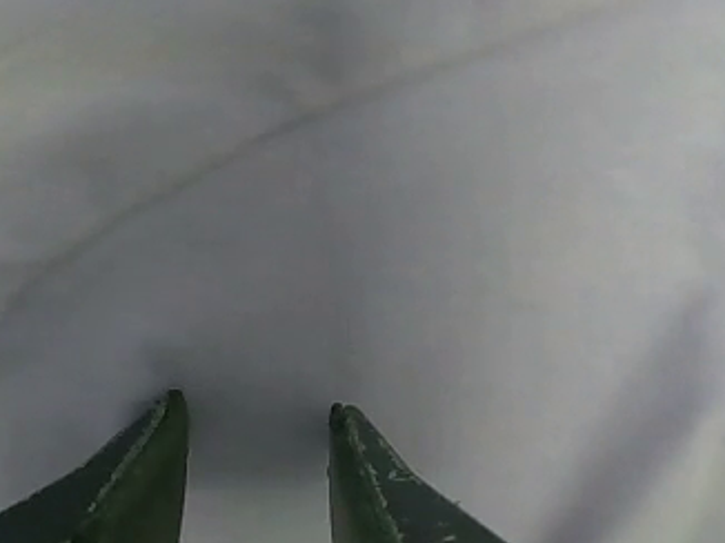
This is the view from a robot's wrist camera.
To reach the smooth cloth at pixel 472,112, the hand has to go right.
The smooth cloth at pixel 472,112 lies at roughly six inches from the camera.
